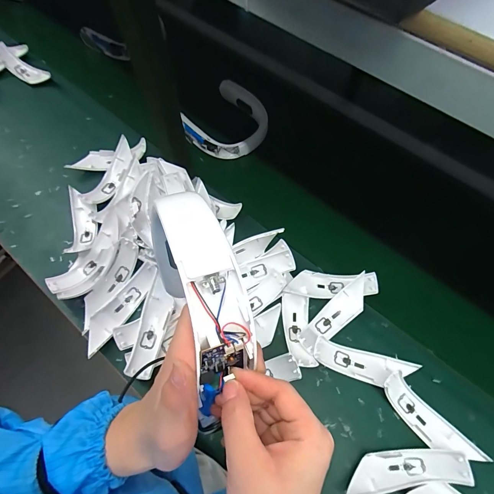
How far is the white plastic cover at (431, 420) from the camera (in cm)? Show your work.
Edges: (392, 373), (485, 462)
Physical size: about 21.1 cm
Size in pixels = sqrt((485 - 392)^2 + (462 - 373)^2) = 129 px
Focal length: about 310 px
Depth = focal length * physical size / size in pixels = 310 * 21.1 / 129 = 50.7 cm
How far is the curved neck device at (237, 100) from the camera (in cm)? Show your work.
Edges: (194, 145), (257, 97)
Physical size: about 20.1 cm
Size in pixels = sqrt((257 - 194)^2 + (145 - 97)^2) = 79 px
Depth = focal length * physical size / size in pixels = 310 * 20.1 / 79 = 78.9 cm
